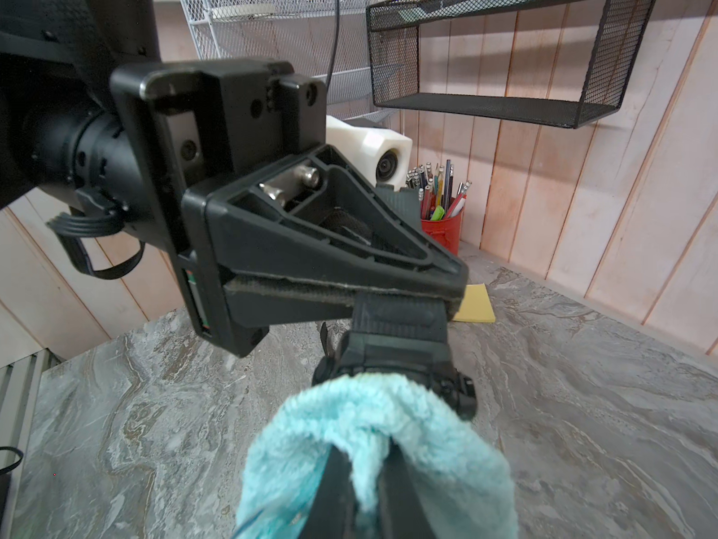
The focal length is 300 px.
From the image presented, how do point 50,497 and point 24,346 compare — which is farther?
point 24,346

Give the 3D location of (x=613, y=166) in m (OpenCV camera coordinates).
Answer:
(0.354, -0.133, 0.406)

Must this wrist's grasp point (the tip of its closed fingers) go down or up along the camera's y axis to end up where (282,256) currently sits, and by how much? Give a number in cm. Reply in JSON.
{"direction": "up", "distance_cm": 5.4}

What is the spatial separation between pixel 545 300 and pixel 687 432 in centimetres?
20.6

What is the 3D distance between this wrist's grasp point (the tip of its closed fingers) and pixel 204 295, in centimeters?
8.4

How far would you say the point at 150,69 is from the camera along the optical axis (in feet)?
0.276

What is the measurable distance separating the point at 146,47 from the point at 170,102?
0.175 feet

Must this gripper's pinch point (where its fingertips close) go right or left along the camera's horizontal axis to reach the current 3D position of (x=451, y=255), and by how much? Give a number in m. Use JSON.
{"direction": "right", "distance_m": 0.026}

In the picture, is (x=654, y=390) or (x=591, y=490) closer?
(x=591, y=490)

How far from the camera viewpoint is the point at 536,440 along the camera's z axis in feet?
1.042

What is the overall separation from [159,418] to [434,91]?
693mm

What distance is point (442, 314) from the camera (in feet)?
0.334

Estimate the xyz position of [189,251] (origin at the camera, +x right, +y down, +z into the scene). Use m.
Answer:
(-0.064, -0.006, 0.116)

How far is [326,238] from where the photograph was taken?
0.338 ft

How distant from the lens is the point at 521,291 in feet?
1.621

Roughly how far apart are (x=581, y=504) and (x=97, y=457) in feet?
1.723

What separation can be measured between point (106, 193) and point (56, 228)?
0.074 ft

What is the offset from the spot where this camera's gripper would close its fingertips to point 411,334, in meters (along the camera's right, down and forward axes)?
(0.010, -0.030, 0.004)

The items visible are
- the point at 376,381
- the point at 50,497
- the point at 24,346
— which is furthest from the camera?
the point at 24,346

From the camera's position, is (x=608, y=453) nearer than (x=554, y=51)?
Yes

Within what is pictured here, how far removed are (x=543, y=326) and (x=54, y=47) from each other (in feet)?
1.708

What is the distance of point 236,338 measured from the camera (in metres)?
0.131

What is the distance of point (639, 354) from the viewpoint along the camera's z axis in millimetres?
377

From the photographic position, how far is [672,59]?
0.329m

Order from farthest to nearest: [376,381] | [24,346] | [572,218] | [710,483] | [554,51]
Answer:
[24,346], [572,218], [554,51], [710,483], [376,381]

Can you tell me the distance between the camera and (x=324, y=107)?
0.125 metres

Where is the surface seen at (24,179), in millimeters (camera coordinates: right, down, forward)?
(-135, -34, 125)
